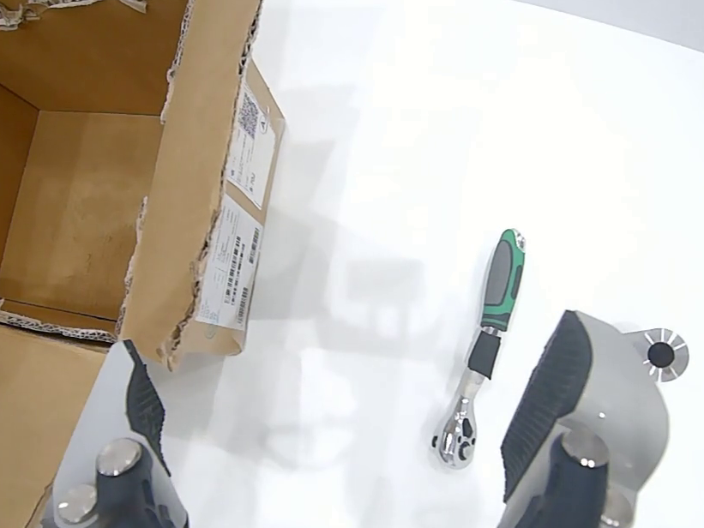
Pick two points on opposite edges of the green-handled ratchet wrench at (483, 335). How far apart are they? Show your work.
Real size ≈ 20.3 cm
Endpoints: (447, 465), (513, 229)
Apparent size = √((513 - 447)² + (465 - 229)²) = 245 px
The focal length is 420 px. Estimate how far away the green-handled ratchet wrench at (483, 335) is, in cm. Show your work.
Depth = focal length · real size / apparent size = 420 · 20.3 / 245 = 34.8 cm
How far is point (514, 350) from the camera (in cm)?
35.2
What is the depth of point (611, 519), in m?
0.077
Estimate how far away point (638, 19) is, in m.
1.015
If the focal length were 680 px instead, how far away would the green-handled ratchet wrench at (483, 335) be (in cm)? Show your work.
Depth = focal length · real size / apparent size = 680 · 20.3 / 245 = 56.3 cm
